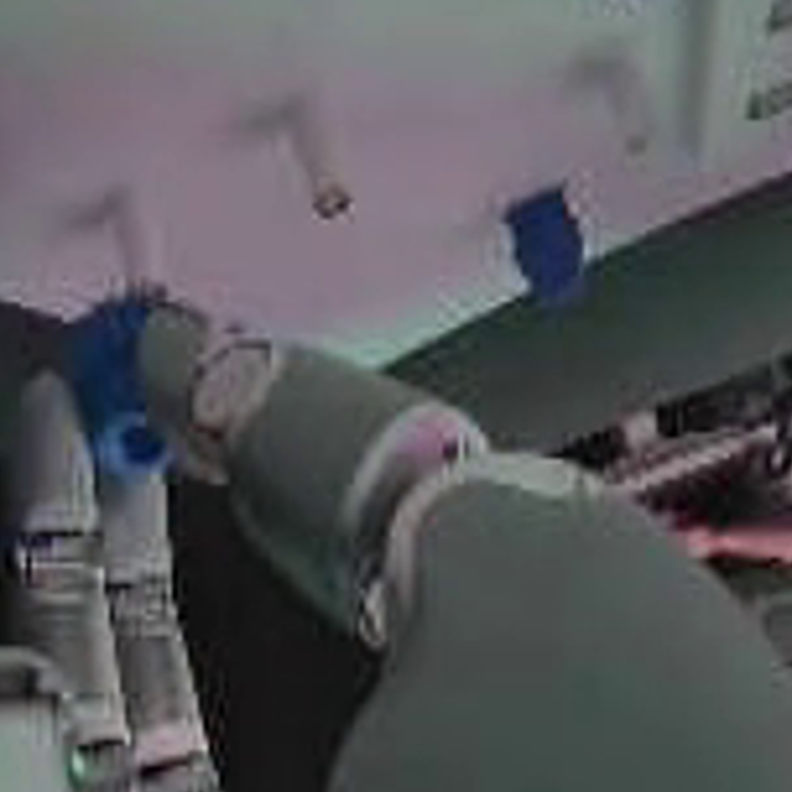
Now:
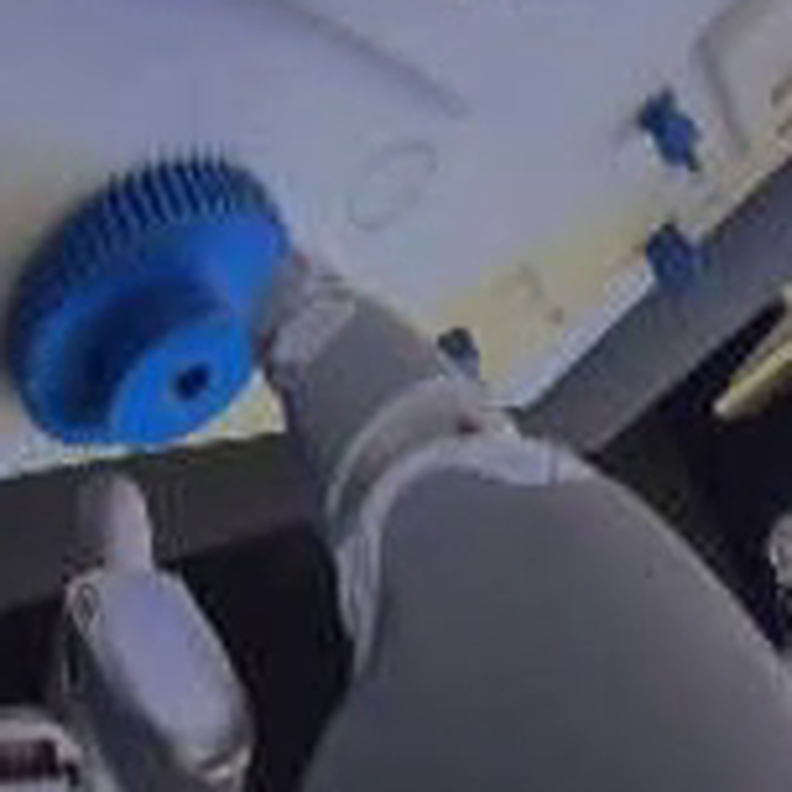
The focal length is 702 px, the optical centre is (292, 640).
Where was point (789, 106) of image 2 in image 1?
[778, 69]
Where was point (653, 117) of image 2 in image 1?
out of view
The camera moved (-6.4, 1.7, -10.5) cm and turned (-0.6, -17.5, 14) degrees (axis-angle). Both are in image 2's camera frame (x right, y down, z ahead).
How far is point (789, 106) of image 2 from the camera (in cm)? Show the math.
Match in image 1: (778, 69)
Lens distortion: too large to triangulate
Depth by eye ≈ 19.1 cm
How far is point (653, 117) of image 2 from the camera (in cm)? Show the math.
Match in image 1: out of view, so can't triangulate
Depth by eye ≈ 16.9 cm
